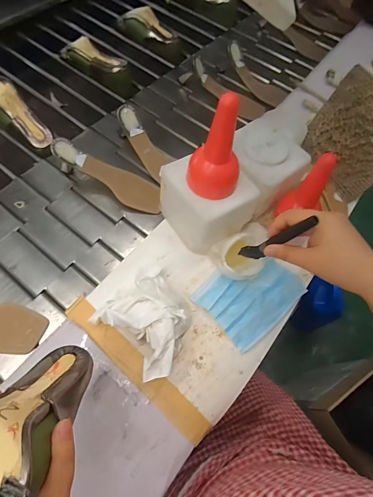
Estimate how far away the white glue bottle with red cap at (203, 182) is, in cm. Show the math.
Opposite edges: (223, 94), (223, 240)
Physical span ~ 20.4 cm
Span in the image = 240 - 94 = 146 px
Focal length ~ 300 px
Distance = focal length * physical span / span in the image = 300 * 20.4 / 146 = 41.9 cm
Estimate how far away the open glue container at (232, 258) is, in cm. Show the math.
Opposite edges: (225, 239), (249, 277)
Physical span ~ 7.0 cm
Span in the image = sqrt((249 - 225)**2 + (277 - 239)**2) = 45 px
Distance = focal length * physical span / span in the image = 300 * 7.0 / 45 = 46.7 cm
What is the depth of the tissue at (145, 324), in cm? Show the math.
Opposite edges: (105, 302), (169, 375)
Physical span ~ 13.5 cm
Span in the image = sqrt((169 - 105)**2 + (375 - 302)**2) = 97 px
Distance = focal length * physical span / span in the image = 300 * 13.5 / 97 = 41.8 cm
